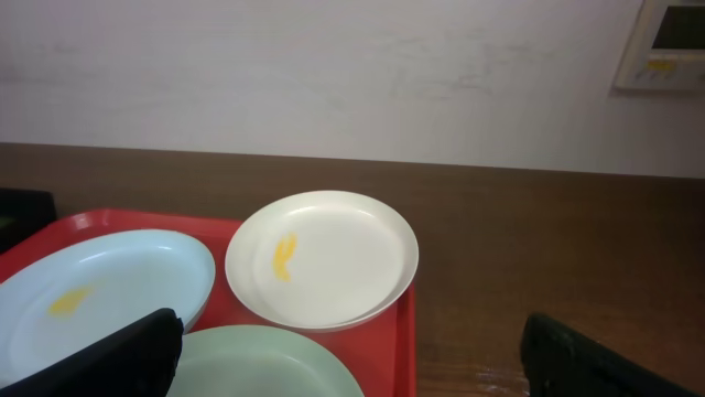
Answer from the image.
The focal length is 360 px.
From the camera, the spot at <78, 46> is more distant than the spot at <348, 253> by 211 millimetres.
